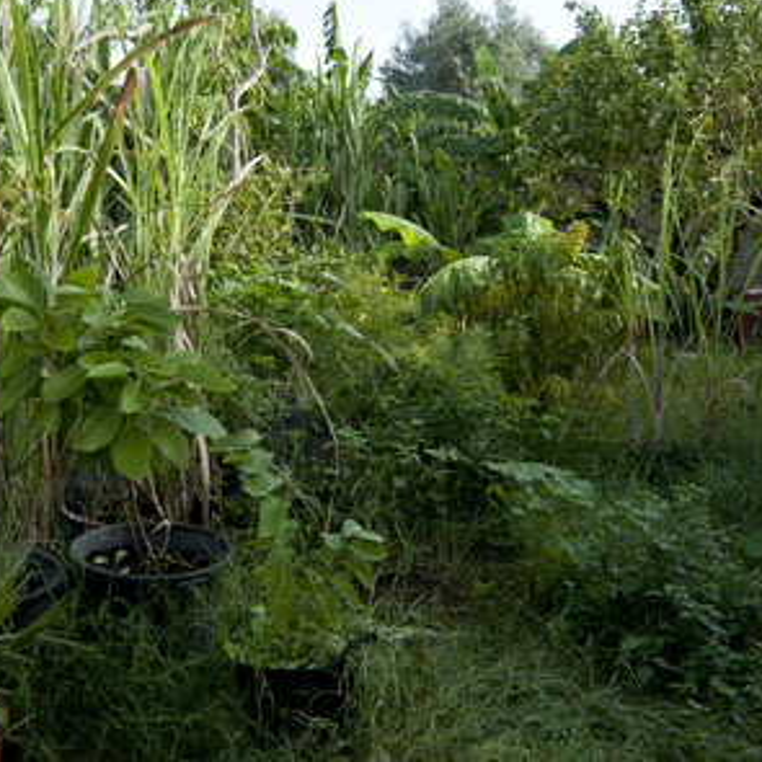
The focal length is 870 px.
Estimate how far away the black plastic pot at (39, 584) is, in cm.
201.1
